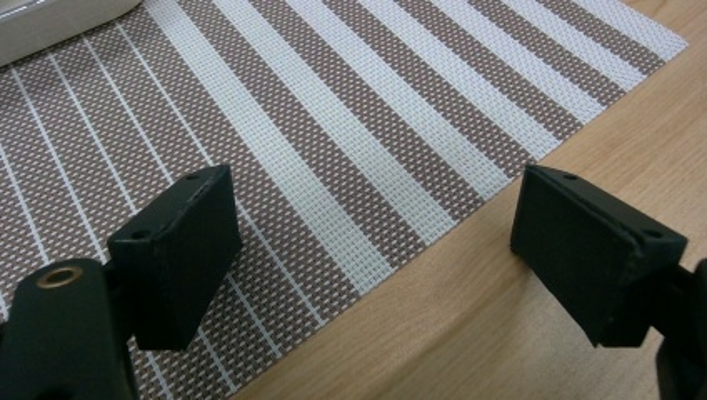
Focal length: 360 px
**does point (404, 20) exceed 60 millimetres in distance from the camera**
yes

**From the camera's viewpoint, is point (574, 307) closer in than point (15, 257)?**
yes

**Find the depth of point (170, 279). In millimetres, please. Roughly is fine. Don't use digits.**
sixty-two millimetres

